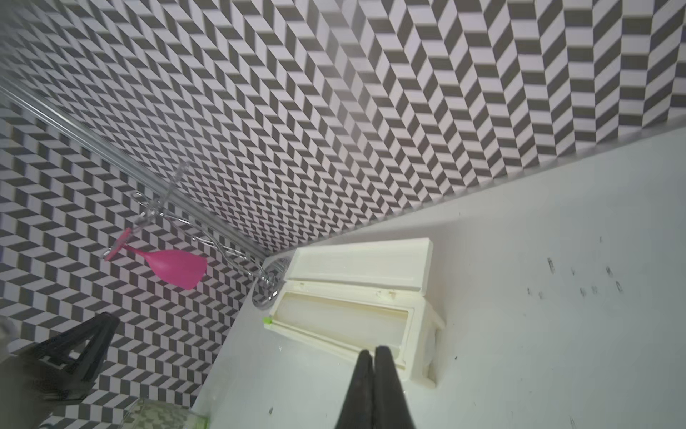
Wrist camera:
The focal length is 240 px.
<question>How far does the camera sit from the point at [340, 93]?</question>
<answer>401 mm.</answer>
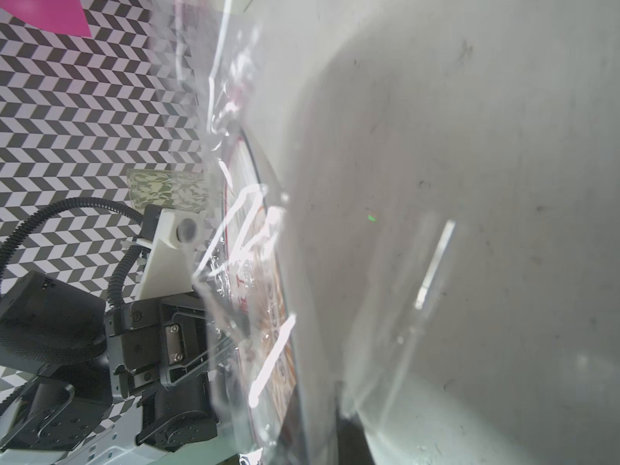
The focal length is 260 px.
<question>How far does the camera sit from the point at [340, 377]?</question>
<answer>137 mm.</answer>
